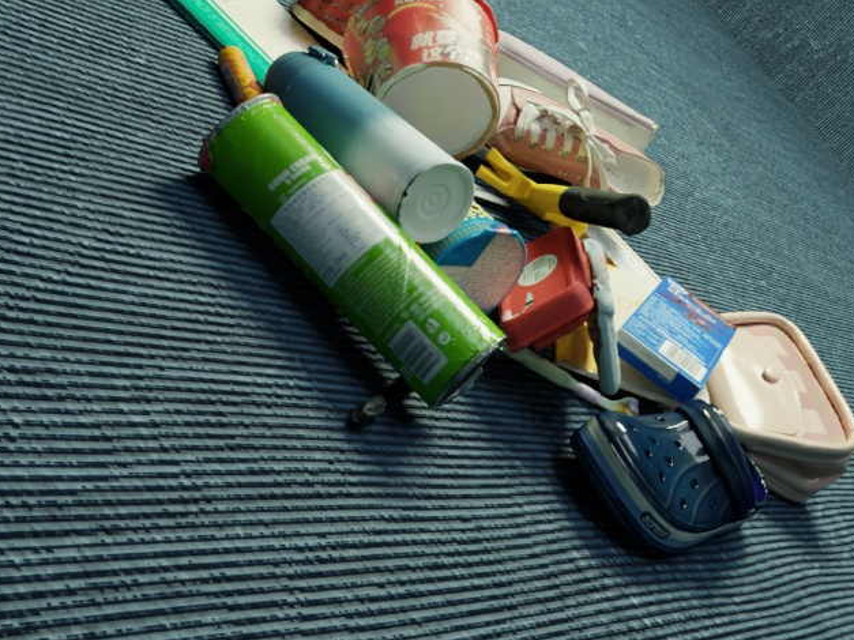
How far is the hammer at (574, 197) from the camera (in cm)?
108.1
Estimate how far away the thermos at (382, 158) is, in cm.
92.8
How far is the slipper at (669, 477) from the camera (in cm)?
98.1
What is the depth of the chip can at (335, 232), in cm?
83.0
